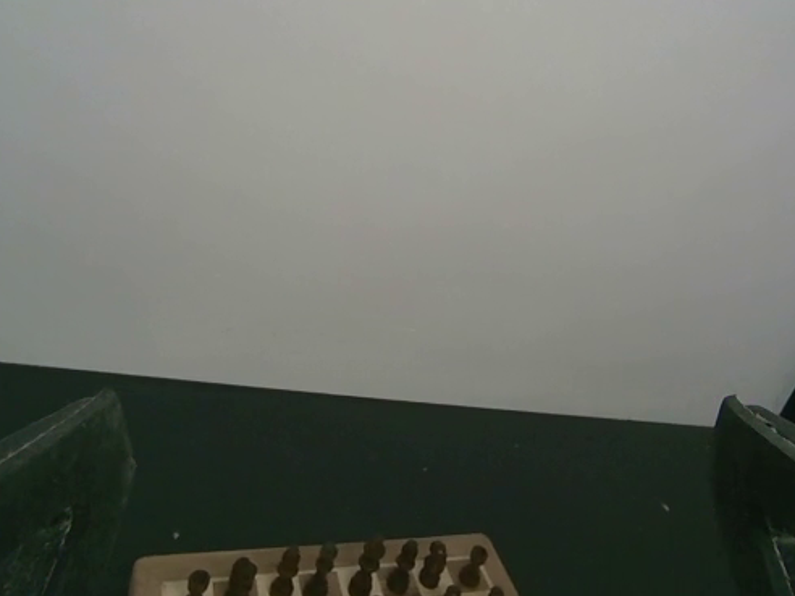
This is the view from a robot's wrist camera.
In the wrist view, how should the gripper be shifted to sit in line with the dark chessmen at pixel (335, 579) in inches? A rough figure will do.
Roughly 3 inches left and 15 inches down.
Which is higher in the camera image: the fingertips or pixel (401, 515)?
In the camera image, the fingertips appear higher than pixel (401, 515).
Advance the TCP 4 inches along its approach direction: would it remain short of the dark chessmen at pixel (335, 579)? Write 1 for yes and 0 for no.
1
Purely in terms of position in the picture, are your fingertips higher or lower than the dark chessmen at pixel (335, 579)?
In the picture, the fingertips appear higher than the dark chessmen at pixel (335, 579).
